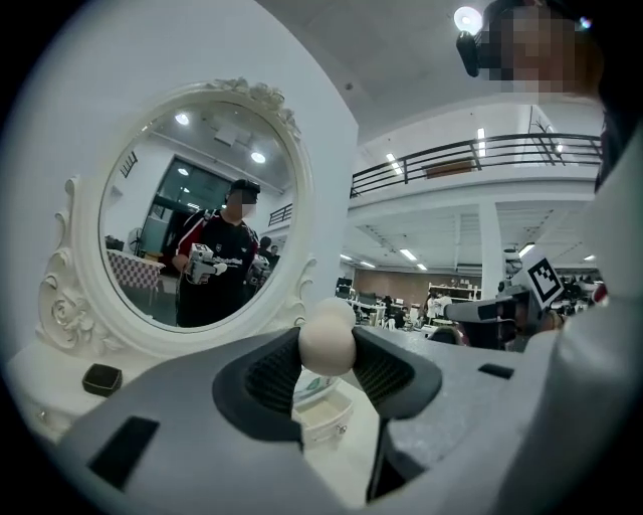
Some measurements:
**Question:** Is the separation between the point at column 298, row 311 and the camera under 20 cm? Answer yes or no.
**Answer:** no

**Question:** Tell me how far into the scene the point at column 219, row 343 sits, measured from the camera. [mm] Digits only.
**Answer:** 250

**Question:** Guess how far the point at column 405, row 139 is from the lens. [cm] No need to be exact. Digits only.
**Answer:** 336

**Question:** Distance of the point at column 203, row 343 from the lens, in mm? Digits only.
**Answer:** 228

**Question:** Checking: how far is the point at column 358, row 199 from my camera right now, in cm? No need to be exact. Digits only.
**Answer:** 291

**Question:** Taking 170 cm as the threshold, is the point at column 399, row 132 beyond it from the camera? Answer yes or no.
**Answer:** yes

